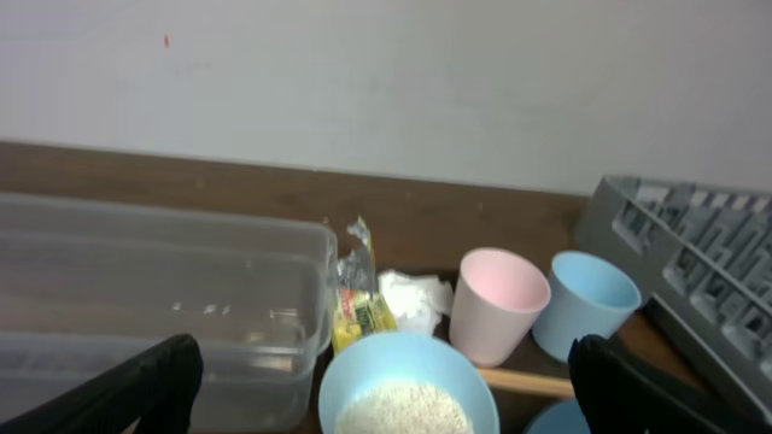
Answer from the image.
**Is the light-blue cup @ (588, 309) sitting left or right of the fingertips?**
right

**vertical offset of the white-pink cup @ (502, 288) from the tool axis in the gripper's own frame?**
down by 14.2 centimetres

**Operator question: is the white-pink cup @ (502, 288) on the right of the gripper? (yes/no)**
yes

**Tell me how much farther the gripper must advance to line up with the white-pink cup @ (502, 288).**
about 22.0 centimetres

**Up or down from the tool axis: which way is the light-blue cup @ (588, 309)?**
down

